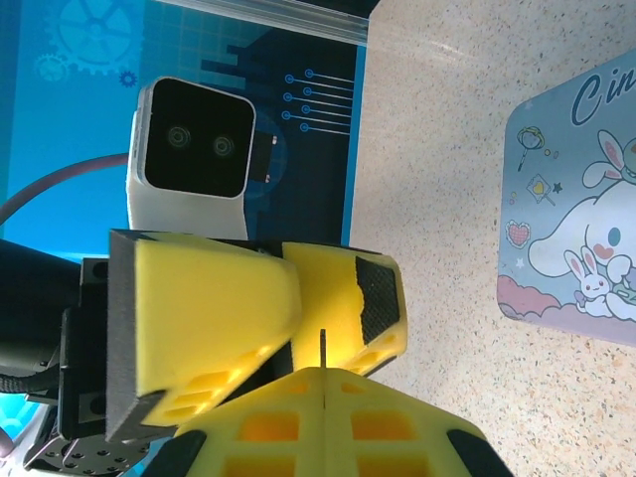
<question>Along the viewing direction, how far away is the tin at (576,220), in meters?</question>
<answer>0.189 meters</answer>
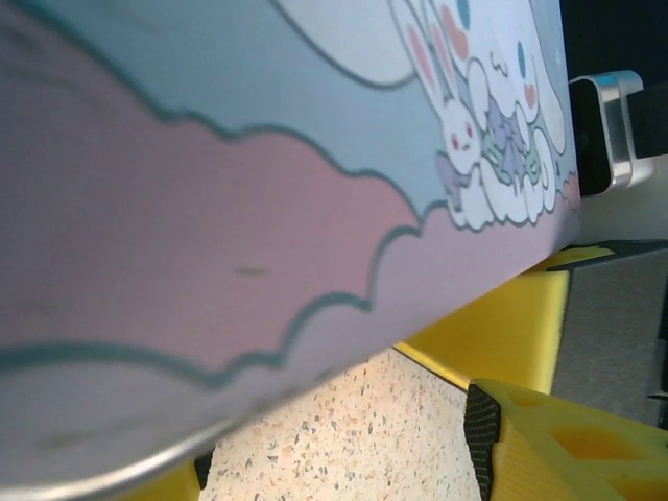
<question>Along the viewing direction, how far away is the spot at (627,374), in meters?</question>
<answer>0.098 meters</answer>
